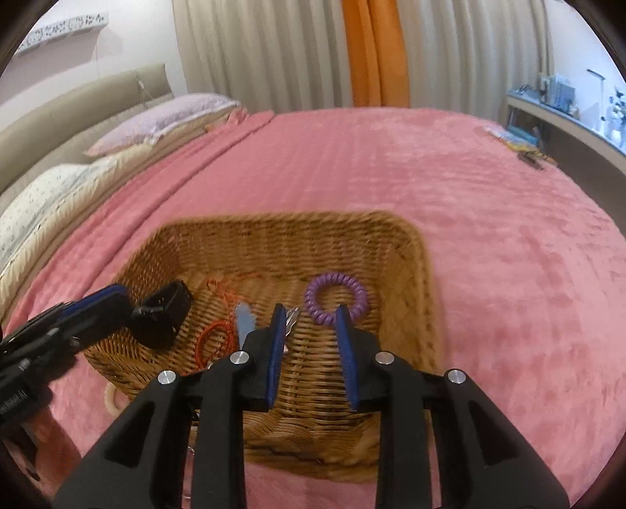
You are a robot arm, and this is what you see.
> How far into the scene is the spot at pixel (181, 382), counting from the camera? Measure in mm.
roughly 65 millimetres
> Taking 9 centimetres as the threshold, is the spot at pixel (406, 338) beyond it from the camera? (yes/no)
yes
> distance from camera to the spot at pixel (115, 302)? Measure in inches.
roughly 3.6 inches
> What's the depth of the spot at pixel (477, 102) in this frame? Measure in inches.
roughly 48.2 inches
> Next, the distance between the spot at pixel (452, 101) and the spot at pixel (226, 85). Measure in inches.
roughly 70.3 inches
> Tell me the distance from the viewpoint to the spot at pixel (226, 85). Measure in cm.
roughly 154.7 centimetres
